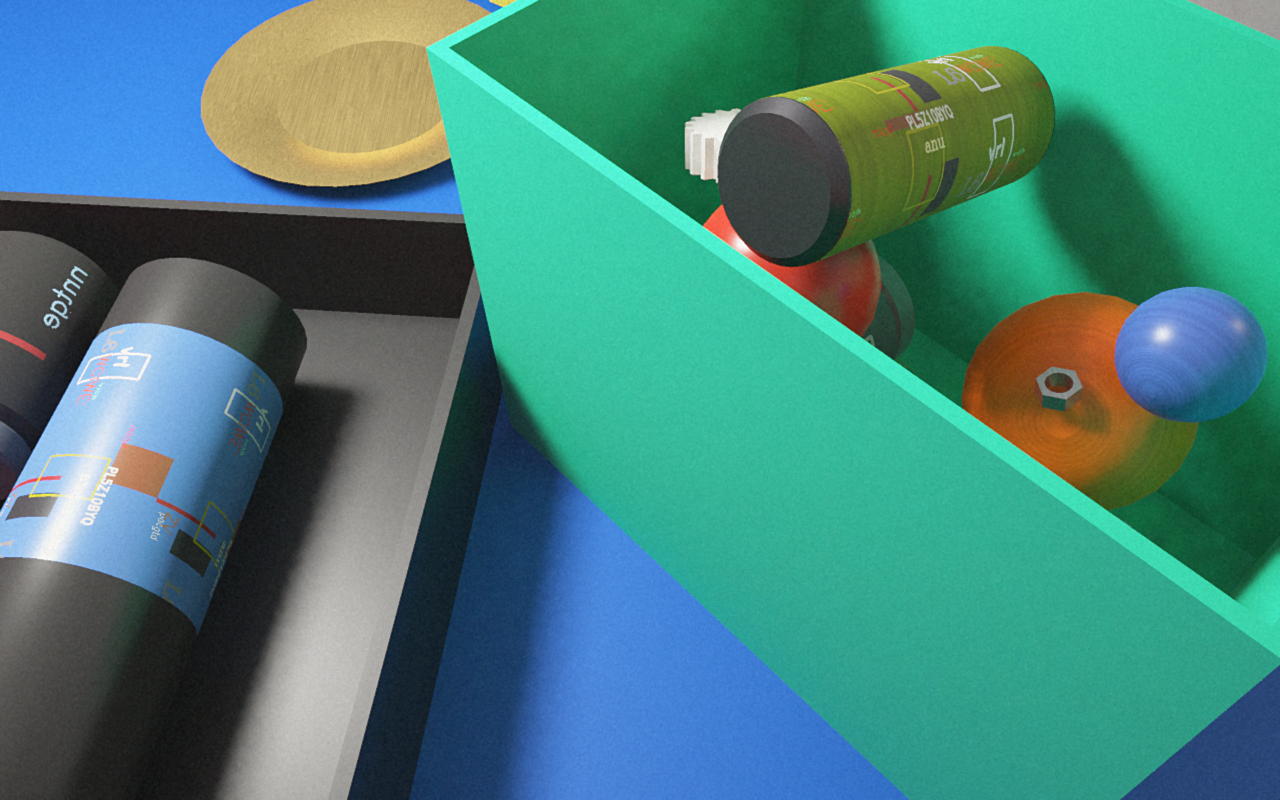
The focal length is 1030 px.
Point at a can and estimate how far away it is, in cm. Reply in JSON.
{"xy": [880, 151], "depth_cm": 31.2}
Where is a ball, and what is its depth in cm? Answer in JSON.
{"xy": [1191, 354], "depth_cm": 30.8}
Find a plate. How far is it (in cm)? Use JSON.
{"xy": [335, 91], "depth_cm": 68.8}
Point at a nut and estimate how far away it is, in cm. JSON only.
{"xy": [1058, 380], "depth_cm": 35.0}
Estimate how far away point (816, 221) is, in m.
0.311
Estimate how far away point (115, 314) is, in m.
0.463
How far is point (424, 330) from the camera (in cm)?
56.0
